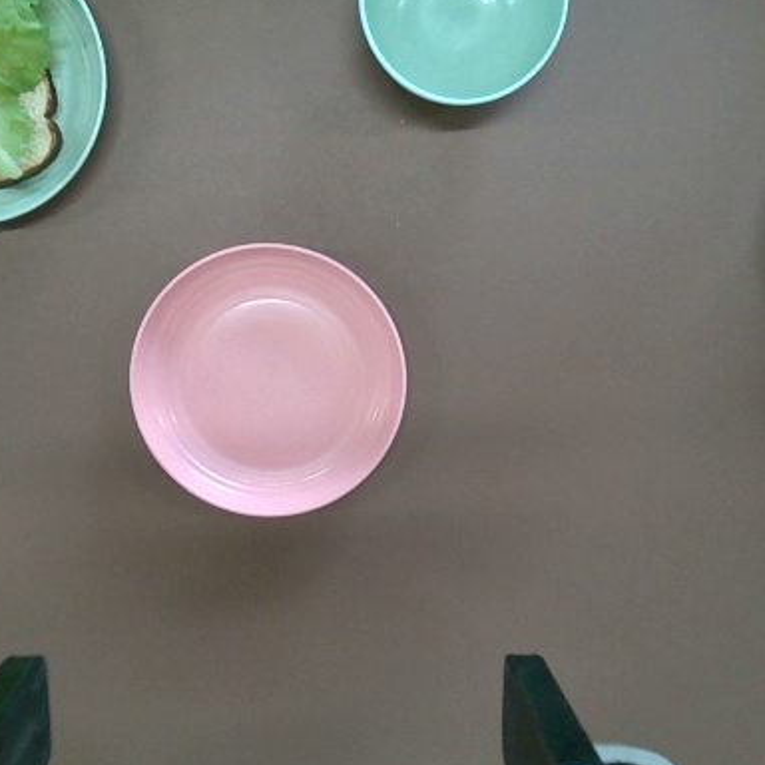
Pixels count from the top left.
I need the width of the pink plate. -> 19.8 centimeters
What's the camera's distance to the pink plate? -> 57.3 centimeters
